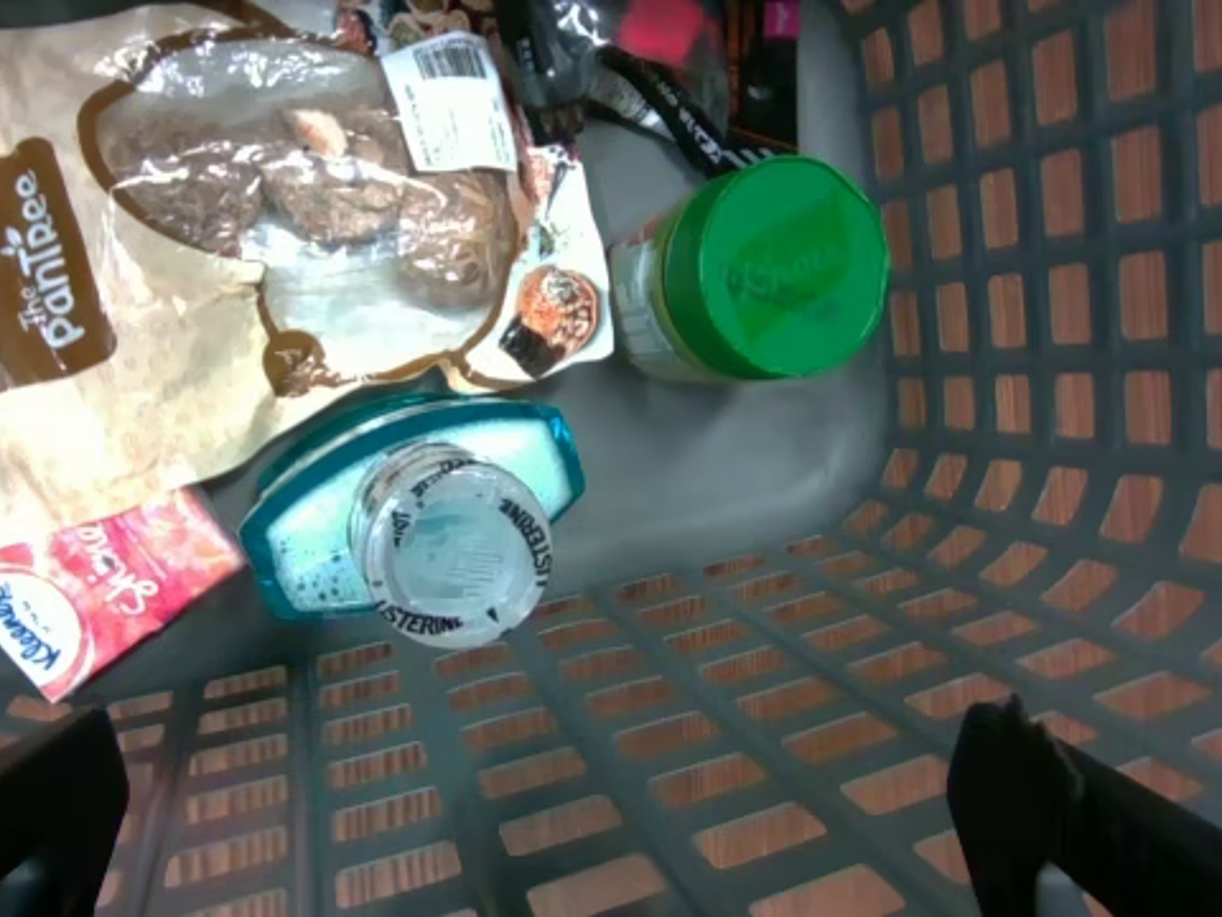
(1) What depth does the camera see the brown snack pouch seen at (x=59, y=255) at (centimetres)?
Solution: It's 23.8 cm away.
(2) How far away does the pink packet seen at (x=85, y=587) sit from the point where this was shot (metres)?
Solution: It's 0.250 m away.
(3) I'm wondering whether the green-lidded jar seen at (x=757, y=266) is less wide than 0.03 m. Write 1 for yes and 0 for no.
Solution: 0
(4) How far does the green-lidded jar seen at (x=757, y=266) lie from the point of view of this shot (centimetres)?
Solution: Maybe 24.2 cm.
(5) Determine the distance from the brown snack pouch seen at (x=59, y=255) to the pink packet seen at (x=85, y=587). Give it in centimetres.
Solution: About 9.8 cm, straight-line.
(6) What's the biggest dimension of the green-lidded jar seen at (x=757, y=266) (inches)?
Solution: 3.6 in.
